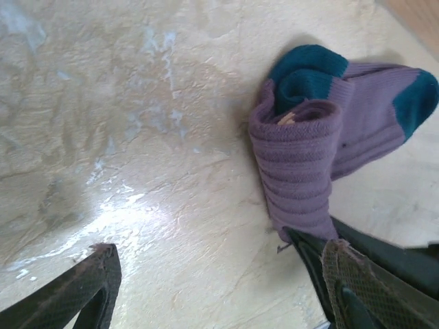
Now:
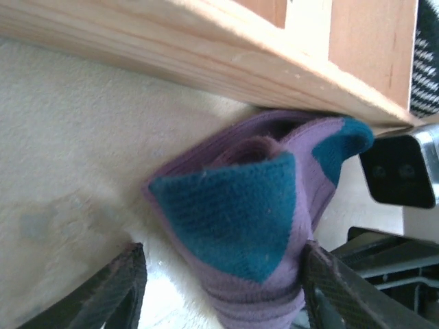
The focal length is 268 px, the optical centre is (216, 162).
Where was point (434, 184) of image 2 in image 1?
out of view
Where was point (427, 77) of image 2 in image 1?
out of view
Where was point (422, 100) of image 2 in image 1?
out of view
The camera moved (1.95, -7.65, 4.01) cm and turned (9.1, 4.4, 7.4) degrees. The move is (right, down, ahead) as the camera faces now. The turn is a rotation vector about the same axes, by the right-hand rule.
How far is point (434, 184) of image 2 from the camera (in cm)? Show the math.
Match in image 1: out of view, so can't triangulate
Depth ≈ 13.2 cm
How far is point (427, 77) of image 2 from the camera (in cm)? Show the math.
Match in image 1: out of view, so can't triangulate
Depth ≈ 14.1 cm
